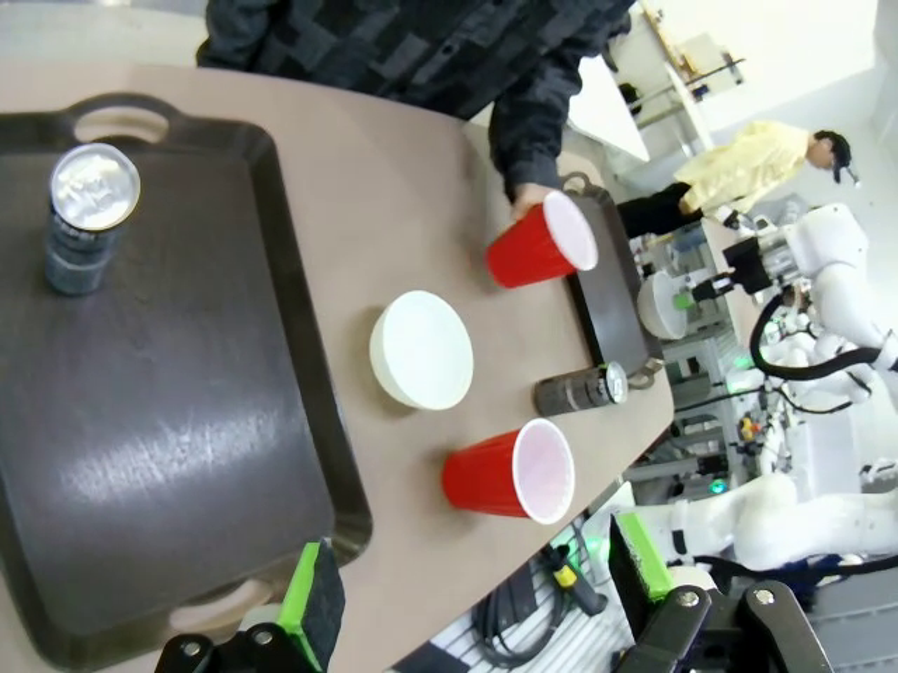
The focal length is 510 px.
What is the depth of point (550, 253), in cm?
54.9
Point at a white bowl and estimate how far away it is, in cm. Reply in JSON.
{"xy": [423, 354], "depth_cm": 45.9}
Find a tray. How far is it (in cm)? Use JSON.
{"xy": [176, 454], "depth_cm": 31.8}
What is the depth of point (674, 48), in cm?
346.2
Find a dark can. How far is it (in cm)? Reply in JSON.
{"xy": [94, 181], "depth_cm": 21.3}
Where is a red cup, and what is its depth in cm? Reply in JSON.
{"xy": [550, 244], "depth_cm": 54.2}
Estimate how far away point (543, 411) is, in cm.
64.8
